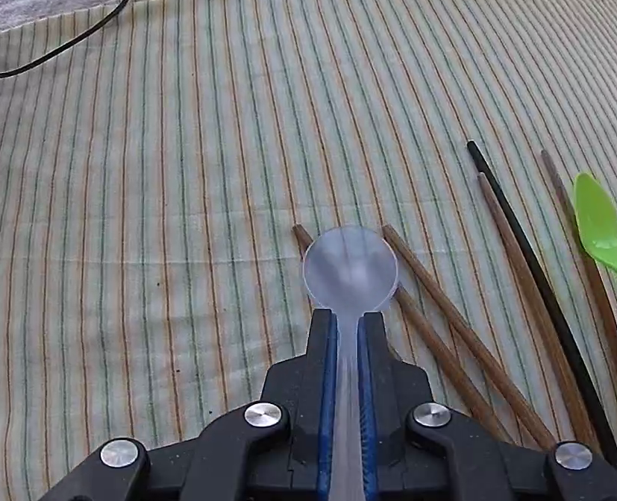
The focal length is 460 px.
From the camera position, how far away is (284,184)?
200 mm

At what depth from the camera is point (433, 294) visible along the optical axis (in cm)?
18.4

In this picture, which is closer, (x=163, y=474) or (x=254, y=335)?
(x=163, y=474)

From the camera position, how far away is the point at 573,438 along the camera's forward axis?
0.531 feet

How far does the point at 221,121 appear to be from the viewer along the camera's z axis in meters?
0.21

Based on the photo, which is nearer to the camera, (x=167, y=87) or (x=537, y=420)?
(x=537, y=420)

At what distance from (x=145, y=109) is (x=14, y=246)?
93mm

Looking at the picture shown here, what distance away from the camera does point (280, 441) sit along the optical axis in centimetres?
7.8

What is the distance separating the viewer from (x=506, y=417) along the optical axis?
0.17 meters

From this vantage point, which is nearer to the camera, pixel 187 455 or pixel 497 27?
pixel 187 455

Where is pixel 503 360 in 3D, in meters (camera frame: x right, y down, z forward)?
(0.080, 0.047, 0.175)

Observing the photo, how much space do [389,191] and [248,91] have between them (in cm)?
8.7

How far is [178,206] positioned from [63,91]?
0.10m

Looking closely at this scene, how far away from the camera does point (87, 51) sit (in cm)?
22.4

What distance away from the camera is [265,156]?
0.21 metres

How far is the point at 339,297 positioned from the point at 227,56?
149 millimetres

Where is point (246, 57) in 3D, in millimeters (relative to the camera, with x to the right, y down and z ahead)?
(-34, -102, 229)

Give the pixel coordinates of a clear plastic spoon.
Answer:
(351, 271)

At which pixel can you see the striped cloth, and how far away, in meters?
[208, 126], 0.210 meters
